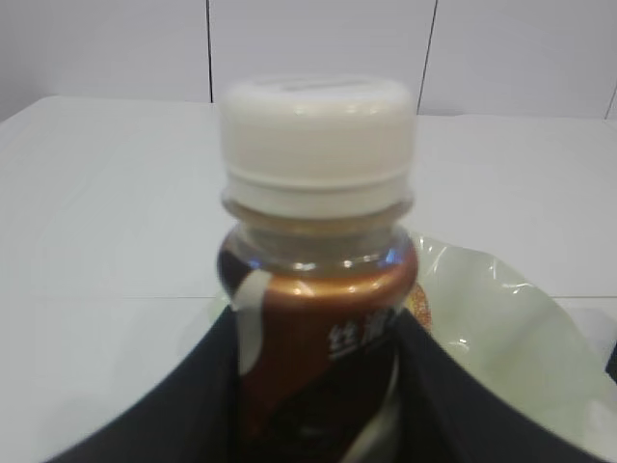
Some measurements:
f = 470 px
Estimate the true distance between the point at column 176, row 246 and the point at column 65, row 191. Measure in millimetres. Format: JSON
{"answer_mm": 182}
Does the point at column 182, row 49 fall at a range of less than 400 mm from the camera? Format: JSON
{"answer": false}
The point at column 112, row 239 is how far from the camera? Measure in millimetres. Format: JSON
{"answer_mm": 448}
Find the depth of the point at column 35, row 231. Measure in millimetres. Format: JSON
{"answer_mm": 454}
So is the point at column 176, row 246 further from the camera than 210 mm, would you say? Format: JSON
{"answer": true}
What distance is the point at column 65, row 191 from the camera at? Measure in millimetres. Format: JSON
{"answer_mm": 533}
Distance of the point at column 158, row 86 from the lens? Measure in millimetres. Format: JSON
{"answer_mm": 885}
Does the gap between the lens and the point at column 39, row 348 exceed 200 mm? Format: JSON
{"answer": true}
